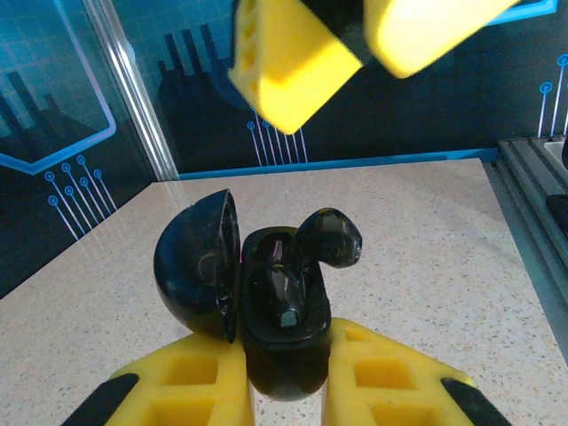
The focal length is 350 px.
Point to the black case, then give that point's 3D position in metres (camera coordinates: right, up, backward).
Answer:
(285,327), at (0.000, -0.025, -0.075)

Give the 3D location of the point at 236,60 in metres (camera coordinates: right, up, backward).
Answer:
(-0.019, 0.060, -0.136)

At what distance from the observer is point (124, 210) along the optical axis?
72.4cm

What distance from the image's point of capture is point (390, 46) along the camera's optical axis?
7.8 cm

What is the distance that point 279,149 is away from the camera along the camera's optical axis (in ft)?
2.504

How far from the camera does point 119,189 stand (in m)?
0.751

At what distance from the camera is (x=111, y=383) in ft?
0.204

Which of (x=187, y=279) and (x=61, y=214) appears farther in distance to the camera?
(x=61, y=214)

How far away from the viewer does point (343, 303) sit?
0.368 meters

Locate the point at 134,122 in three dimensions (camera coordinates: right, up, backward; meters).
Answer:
(-0.345, 0.209, -0.792)

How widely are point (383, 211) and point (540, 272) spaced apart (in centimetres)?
20.0

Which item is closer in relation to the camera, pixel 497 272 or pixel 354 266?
pixel 497 272

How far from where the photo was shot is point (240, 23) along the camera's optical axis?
5.37 inches

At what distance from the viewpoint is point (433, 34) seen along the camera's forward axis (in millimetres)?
77

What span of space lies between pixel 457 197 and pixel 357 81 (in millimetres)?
289

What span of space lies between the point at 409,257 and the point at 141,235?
0.448m

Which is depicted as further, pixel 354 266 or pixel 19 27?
pixel 19 27

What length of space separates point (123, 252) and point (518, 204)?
60.3 cm
